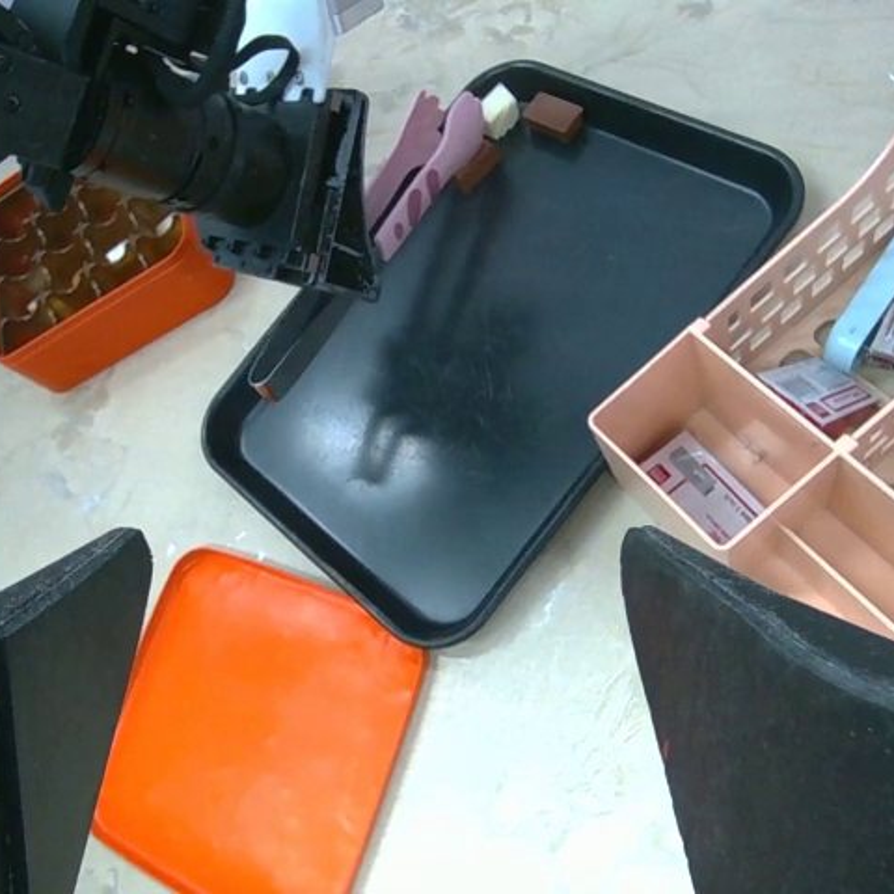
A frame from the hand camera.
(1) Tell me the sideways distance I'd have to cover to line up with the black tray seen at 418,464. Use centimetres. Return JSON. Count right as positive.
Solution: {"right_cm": 1.8}
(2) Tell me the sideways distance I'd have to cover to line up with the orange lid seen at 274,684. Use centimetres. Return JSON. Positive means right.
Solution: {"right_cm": -6.8}
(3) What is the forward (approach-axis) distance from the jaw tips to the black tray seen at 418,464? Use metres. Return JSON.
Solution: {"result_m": 0.225}
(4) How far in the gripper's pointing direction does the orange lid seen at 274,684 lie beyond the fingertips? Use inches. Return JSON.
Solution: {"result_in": 4.5}
